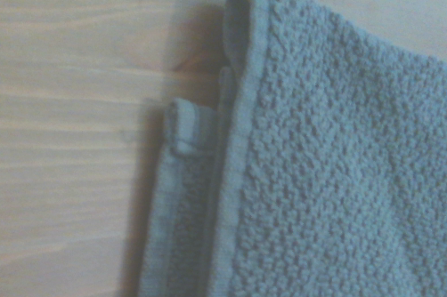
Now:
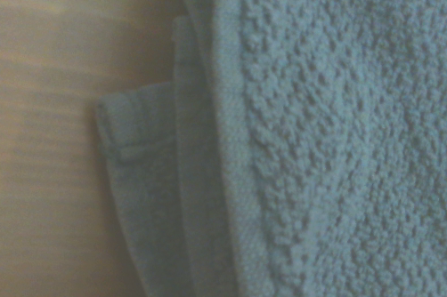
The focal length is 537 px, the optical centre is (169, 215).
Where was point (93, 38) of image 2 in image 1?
[99, 260]
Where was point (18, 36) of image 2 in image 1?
[36, 283]
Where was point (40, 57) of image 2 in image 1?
[58, 295]
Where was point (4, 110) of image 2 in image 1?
out of view
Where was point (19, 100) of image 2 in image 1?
out of view
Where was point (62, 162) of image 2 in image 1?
out of view
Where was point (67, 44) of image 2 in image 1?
[78, 274]
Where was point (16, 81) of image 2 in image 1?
out of view
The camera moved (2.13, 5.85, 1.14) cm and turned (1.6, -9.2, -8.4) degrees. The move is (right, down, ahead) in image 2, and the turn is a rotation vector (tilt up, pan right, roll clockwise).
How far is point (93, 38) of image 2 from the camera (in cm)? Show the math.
In image 1: (99, 260)
Lens distortion: small
Corrected for the turn = (99, 260) rotated by (-1.6, 9.2, 8.4) degrees = (178, 270)
Parallax in y = 270 - 38 = 232 px
Pixels from centre = 270 - 215 = 55 px
Depth = (focal length × move down - pixels from centre × move ahead) / parallax = (537 × 5.85 - 55 × 1.14) / 232 = (3141.45 - 62.7) / 232 = 3078.75 / 232 = 13.3 cm
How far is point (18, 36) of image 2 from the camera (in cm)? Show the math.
In image 1: (36, 283)
Lens distortion: small
Corrected for the turn = (36, 283) rotated by (-1.6, 9.2, 8.4) degrees = (115, 283)
Parallax in y = 283 - 36 = 247 px
Pixels from centre = 283 - 215 = 68 px
Depth = (focal length × move down - pixels from centre × move ahead) / parallax = (537 × 5.85 - 68 × 1.14) / 247 = (3141.45 - 77.52) / 247 = 3063.93 / 247 = 12.4 cm
